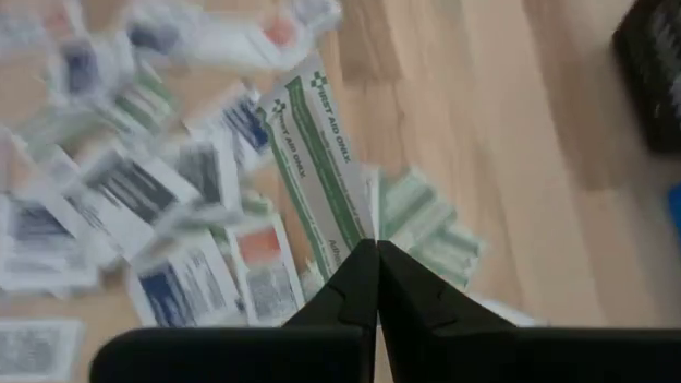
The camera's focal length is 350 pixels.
<question>How far are the surface at <385, 160> and the surface at <208, 25> from each other in centimetres? Answer in JSON.</question>
<answer>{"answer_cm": 14.8}</answer>
<question>Distance of the surface at <394, 284> relative to the surface at <569, 106> in centimetres? Answer in JSON.</question>
<answer>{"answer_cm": 21.5}</answer>
<question>How distant is the surface at <173, 88> from the surface at <100, 61> in centimetres? Answer in JSON.</question>
<answer>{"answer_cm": 5.0}</answer>
